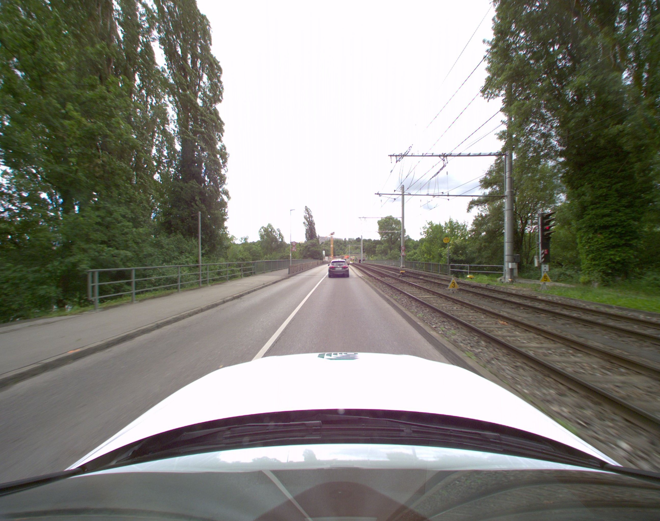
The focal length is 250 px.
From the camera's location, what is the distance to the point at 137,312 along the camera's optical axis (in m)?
7.16

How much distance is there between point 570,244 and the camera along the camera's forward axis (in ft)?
56.1

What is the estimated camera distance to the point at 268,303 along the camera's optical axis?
901 cm

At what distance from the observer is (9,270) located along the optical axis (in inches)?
377

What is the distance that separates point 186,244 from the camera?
15.8 m

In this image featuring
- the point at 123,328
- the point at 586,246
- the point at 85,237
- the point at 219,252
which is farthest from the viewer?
the point at 219,252

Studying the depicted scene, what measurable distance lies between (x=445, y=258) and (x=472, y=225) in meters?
3.56

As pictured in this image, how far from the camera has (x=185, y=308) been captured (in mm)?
7669

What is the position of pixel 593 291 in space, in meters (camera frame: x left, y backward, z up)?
(-10.01, -9.55, -1.26)

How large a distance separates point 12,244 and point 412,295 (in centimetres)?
2164

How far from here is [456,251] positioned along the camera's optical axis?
23019mm

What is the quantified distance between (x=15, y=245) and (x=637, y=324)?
26.2 m

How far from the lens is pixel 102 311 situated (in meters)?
7.27

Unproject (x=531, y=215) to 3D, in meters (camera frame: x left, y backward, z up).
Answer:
(-14.46, -18.16, 3.13)

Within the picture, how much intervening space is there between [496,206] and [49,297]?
2361 centimetres

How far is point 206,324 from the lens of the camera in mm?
6248

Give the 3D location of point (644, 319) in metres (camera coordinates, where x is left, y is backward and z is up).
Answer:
(-7.74, -6.17, -1.49)

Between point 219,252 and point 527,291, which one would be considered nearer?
point 527,291

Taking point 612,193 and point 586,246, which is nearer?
point 612,193

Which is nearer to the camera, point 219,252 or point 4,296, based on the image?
point 4,296

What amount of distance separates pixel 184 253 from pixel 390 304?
41.4 feet

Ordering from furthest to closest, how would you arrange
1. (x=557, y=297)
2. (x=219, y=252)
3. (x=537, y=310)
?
(x=219, y=252) → (x=557, y=297) → (x=537, y=310)

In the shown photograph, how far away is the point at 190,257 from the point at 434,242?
22868mm
